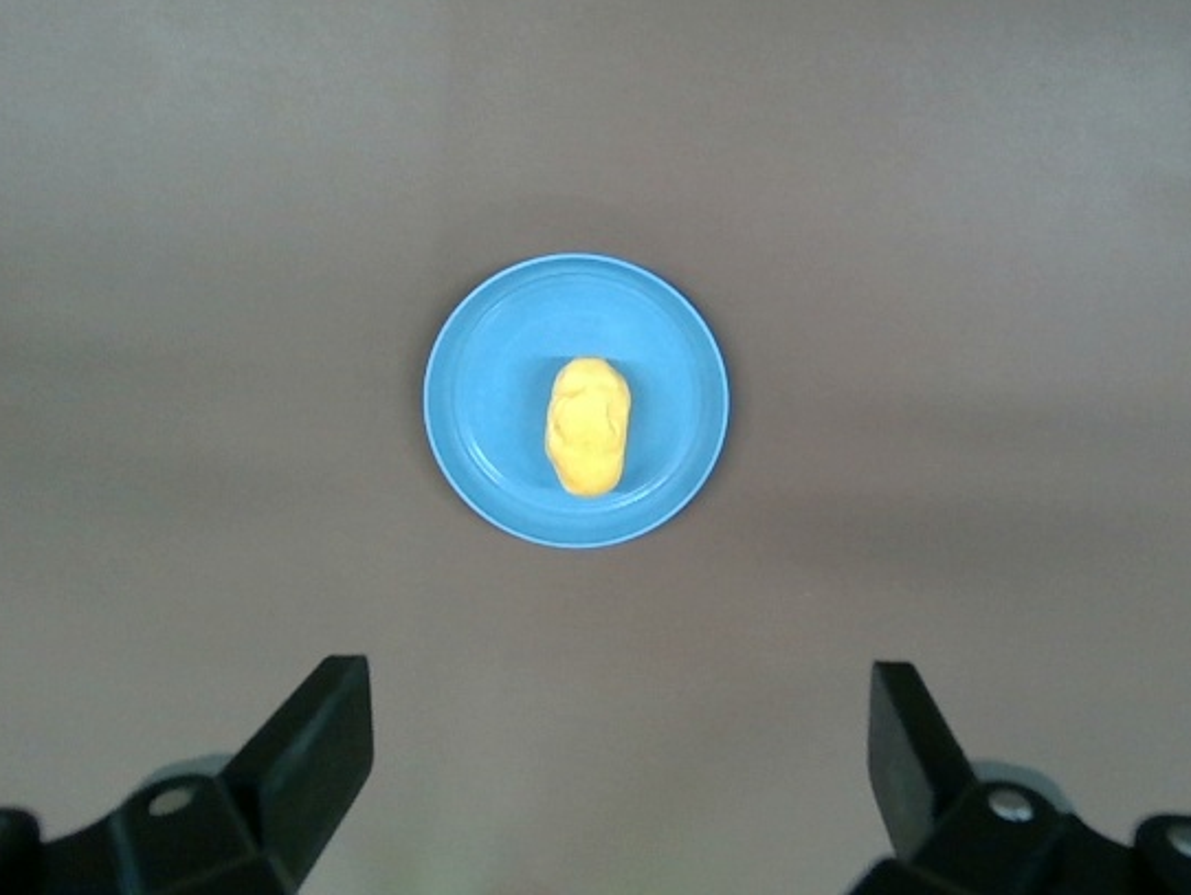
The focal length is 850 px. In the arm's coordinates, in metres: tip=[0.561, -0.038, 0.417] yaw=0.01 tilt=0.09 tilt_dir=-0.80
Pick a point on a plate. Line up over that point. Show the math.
Plate: at (669, 357)
Going straight down, the gripper lands at: (625, 351)
Error right in the picture ~ 0.029 m
Error up in the picture ~ -0.004 m
Picture right, in the arm's axes = (cos(yaw), sin(yaw)) = (cos(0.01), sin(0.01)) = (1.000, 0.010)
Picture up, in the arm's axes = (-sin(yaw), cos(yaw)) = (-0.010, 1.000)
Move = error right * picture right + error up * picture up = 0.029 * (1.000, 0.010) + (-0.004) * (-0.010, 1.000) = (0.029, -0.004) m
Target = tip + move = (0.561, -0.038) + (0.029, -0.004) = (0.590, -0.042) m
Distance to move = sqrt(0.029**2 + (-0.004)**2) = 0.029 m
Already lined up (within 0.02 m)? 0.029 >= 0.02, so no
